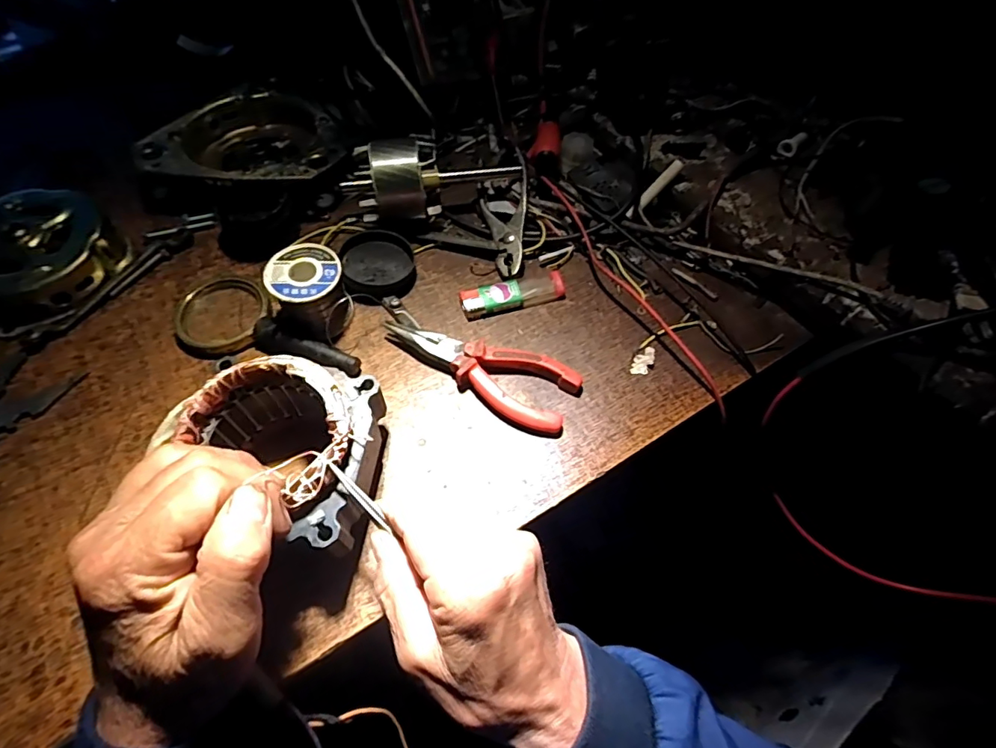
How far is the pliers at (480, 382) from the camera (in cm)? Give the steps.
Opposite edges: (386, 330), (561, 415)
Real size parallel to the image plane ~ 14.1 cm
Size in pixels = sqrt((561 - 386)**2 + (415 - 330)**2) = 195 px
Focal length ~ 510 px
Depth = focal length * real size / size in pixels = 510 * 14.1 / 195 = 36.9 cm
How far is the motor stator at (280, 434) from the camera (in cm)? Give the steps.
Opposite edges: (175, 405), (355, 522)
Real size parallel to the image plane ~ 12.4 cm
Size in pixels = sqrt((355 - 175)**2 + (522 - 405)**2) = 215 px
Depth = focal length * real size / size in pixels = 510 * 12.4 / 215 = 29.4 cm
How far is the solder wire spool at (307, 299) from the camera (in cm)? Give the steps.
Opposite edges: (312, 243), (312, 338)
Real size parallel to the image plane ~ 7.0 cm
Size in pixels = 338 - 243 = 95 px
Depth = focal length * real size / size in pixels = 510 * 7.0 / 95 = 37.6 cm
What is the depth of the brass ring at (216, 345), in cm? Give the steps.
Opposite edges: (174, 314), (270, 314)
Real size parallel to the image plane ~ 7.3 cm
Size in pixels = 270 - 174 = 96 px
Depth = focal length * real size / size in pixels = 510 * 7.3 / 96 = 38.8 cm
